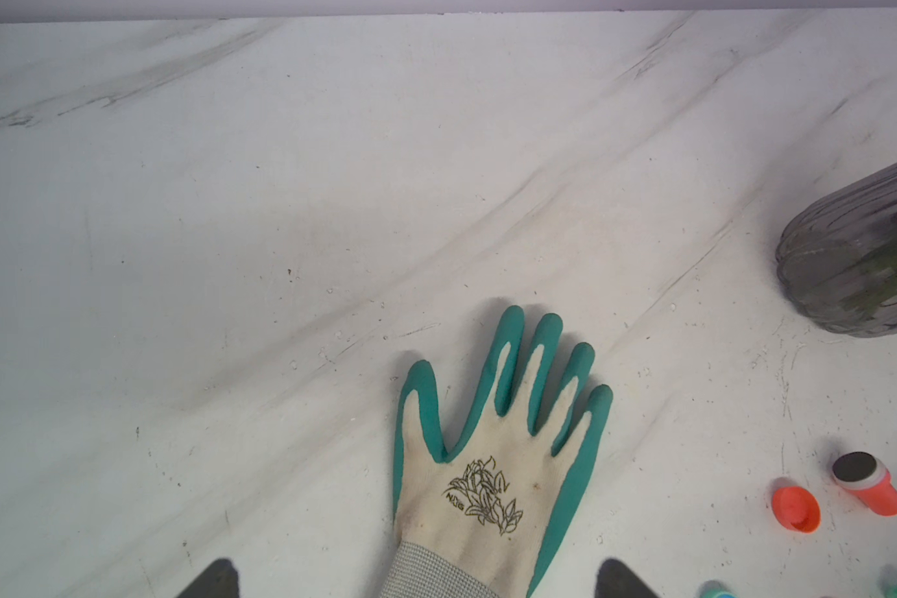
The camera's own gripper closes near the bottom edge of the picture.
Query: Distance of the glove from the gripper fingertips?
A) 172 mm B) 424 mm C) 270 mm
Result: A) 172 mm
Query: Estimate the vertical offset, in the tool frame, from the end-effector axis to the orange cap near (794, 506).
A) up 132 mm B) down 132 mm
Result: B) down 132 mm
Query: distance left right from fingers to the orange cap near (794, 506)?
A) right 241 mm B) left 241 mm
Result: A) right 241 mm
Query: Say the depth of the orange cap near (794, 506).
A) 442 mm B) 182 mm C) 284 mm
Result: C) 284 mm
